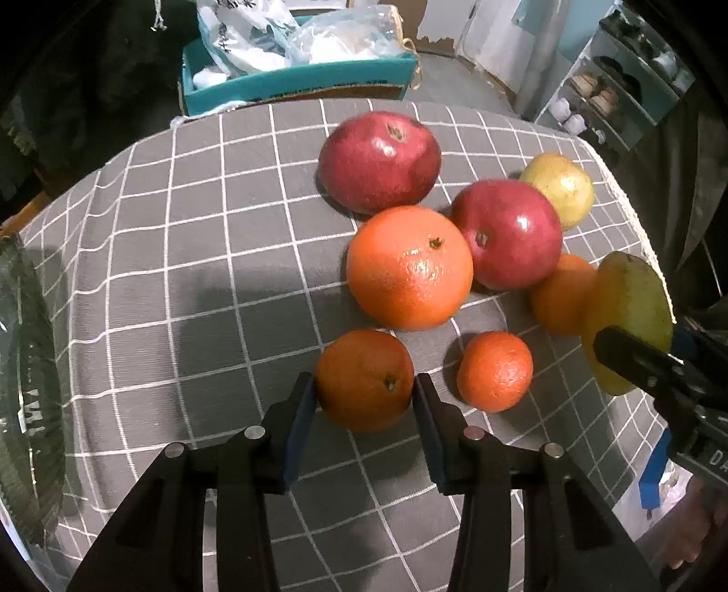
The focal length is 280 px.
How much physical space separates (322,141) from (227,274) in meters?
0.12

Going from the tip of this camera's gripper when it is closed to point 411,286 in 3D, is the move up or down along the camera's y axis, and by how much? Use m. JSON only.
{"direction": "up", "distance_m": 0.044}

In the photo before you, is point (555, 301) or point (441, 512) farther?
point (555, 301)

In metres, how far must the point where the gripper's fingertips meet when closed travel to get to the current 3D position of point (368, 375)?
0.03

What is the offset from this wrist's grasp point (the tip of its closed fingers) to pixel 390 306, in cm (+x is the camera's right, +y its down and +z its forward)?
(1.3, -3.5, -0.5)

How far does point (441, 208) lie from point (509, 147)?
0.13 metres

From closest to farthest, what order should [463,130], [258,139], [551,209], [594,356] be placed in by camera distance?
[594,356] → [551,209] → [258,139] → [463,130]

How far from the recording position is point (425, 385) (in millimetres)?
106

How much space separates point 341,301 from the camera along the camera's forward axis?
0.525 ft

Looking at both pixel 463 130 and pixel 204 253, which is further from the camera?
pixel 463 130

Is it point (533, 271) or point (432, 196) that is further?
point (432, 196)

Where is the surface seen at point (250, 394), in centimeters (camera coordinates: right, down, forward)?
(-5.7, 4.5, 13.0)

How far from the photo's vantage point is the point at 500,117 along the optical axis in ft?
0.74

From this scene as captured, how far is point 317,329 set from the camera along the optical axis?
0.497ft

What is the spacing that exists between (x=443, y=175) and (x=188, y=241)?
19.6cm

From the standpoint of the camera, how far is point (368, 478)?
5.05 inches

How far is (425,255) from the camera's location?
119 mm

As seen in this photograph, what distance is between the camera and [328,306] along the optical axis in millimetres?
157

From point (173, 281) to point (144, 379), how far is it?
58 millimetres

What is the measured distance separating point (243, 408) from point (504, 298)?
182mm

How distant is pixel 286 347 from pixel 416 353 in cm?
7.3

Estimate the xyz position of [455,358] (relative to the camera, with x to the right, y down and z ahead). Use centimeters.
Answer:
(5.6, 3.1, 16.1)

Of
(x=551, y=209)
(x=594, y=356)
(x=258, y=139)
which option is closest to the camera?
(x=594, y=356)

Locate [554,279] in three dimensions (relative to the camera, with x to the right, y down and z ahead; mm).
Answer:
(124, -18, 149)

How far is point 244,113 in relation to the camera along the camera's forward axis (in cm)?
16.7

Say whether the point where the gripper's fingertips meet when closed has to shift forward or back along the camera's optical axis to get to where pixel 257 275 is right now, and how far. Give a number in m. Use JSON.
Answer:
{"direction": "forward", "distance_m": 0.021}

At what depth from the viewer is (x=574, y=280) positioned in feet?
0.46
